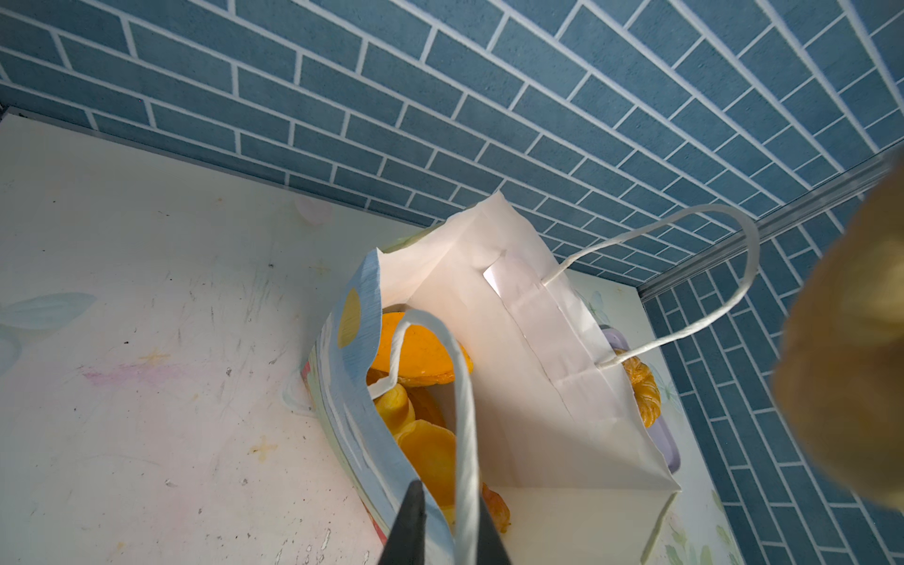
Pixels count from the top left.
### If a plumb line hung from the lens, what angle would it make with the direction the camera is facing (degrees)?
44 degrees

